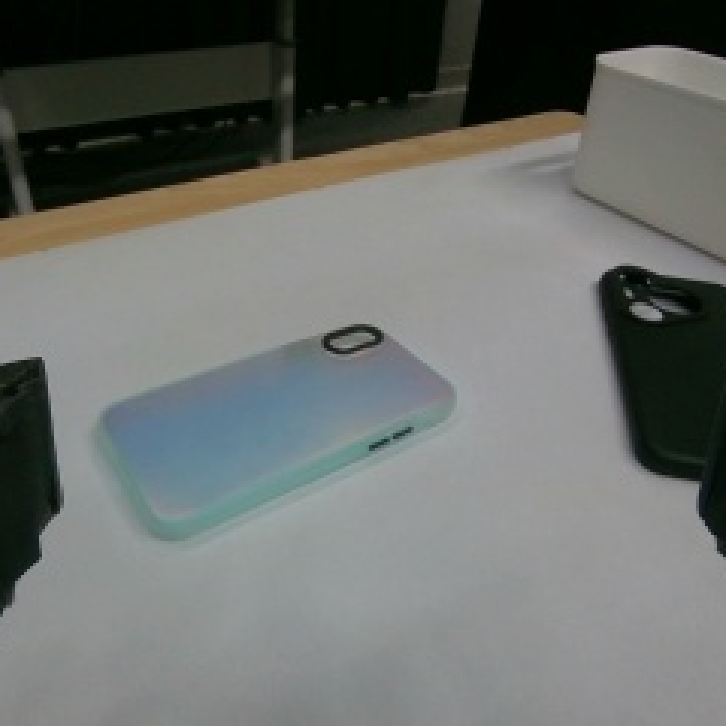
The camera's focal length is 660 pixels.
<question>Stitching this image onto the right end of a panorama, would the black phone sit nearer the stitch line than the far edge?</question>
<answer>no</answer>
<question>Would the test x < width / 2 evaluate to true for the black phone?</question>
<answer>no</answer>
